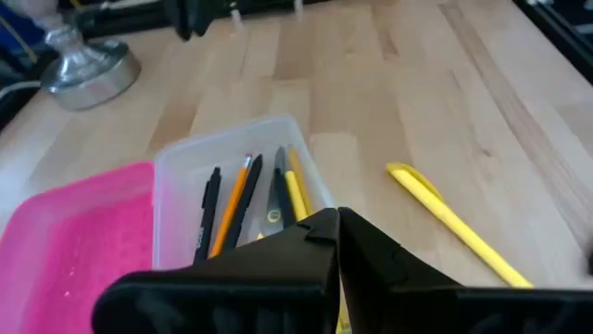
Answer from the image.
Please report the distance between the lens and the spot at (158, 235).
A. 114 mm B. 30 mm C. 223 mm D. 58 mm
C
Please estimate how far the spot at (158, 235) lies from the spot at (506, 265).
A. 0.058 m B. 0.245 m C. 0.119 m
B
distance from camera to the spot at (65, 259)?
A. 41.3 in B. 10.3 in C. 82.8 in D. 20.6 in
B
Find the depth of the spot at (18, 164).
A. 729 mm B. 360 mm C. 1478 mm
B
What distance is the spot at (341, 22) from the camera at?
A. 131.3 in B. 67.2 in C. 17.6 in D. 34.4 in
C
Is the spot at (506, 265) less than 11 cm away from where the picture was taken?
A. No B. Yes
A
